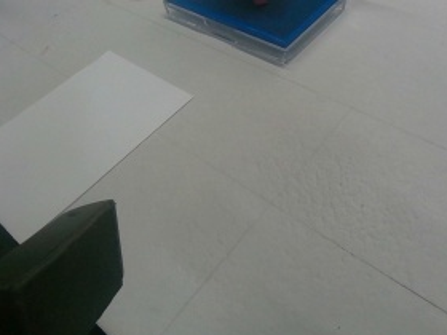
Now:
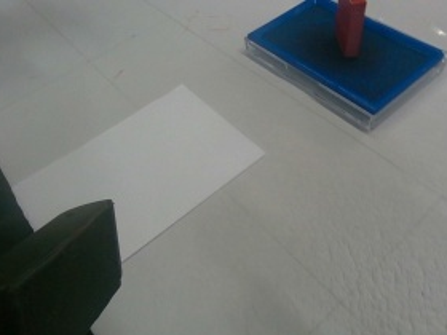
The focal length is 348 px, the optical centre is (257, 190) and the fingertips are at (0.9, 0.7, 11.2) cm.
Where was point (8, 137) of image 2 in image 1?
out of view
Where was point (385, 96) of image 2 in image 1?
[295, 31]
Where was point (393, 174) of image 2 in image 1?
[308, 96]
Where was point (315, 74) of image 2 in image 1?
[231, 22]
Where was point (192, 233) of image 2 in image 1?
[132, 172]
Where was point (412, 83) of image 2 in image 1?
[317, 18]
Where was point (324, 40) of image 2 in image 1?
out of view
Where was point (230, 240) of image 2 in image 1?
[168, 171]
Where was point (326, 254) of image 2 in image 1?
[255, 168]
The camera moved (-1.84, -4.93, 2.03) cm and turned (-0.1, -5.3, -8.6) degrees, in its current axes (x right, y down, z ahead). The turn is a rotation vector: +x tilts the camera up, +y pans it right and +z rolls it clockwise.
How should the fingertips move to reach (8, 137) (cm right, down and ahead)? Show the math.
In image 1: out of view, so can't triangulate
Depth ≈ 27.5 cm
Right of the camera ≈ -19.9 cm
Down from the camera ≈ -4.2 cm
From the fingertips = (right, down, depth) - fingertips = (-19.9, -4.2, 27.5) - (0.9, 0.7, 11.2) = (-20.8, -4.9, 16.3) cm
Between the fingers? no
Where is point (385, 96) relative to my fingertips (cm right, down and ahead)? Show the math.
In image 1: (295, 31)
Lens distortion: small
Corrected for the turn = (295, 31) rotated by (0.1, 5.3, 8.6) degrees = (352, 37)
Parallax in y = 37 - 96 = -59 px
Pixels from centre = 37 - 190 = -153 px
Depth = (focal length * move down - pixels from centre * move ahead) / parallax = (348 * (-4.93) - (-153) * 2.03) / (-59) = (-1715.64 - (-310.59)) / (-59) = -1405.05 / (-59) = 23.8 cm
Right of the camera = (x - centre x) * depth / focal length = (385 - 257) * 23.8 / 348 = 8.8 cm
Down from the camera = (y - centre y) * depth / focal length = (96 - 190) * 23.8 / 348 = -6.4 cm
From the fingertips = (right, down, depth) - fingertips = (8.8, -6.4, 23.8) - (0.9, 0.7, 11.2) = (7.9, -7.1, 12.6) cm
Between the fingers? no
